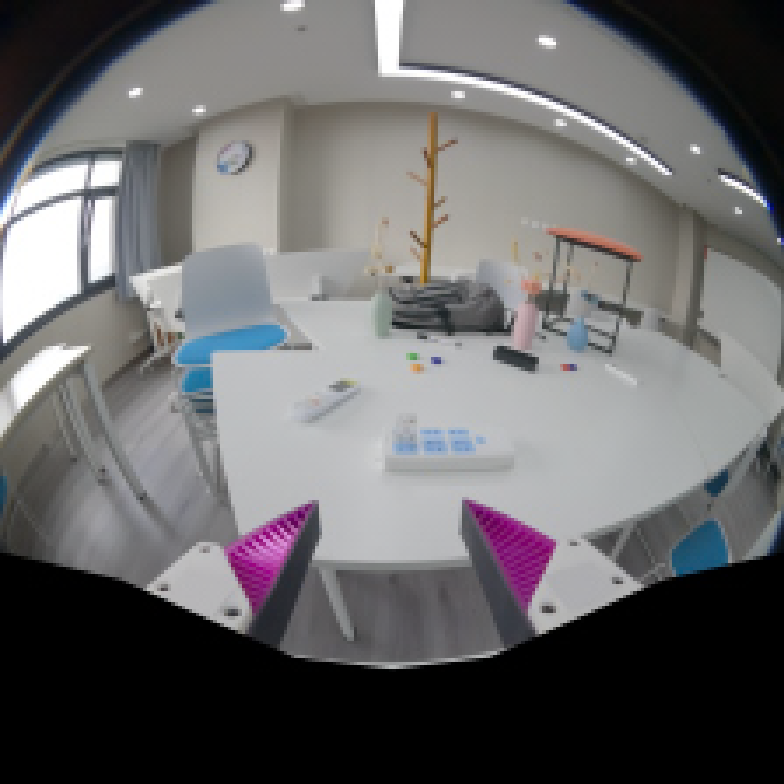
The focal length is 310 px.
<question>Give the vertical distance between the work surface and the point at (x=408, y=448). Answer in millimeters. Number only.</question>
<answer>30</answer>
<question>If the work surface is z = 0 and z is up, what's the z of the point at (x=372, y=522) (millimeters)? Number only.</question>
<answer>0</answer>
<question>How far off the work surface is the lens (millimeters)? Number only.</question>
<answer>332</answer>
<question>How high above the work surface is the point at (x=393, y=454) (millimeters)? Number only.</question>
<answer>30</answer>
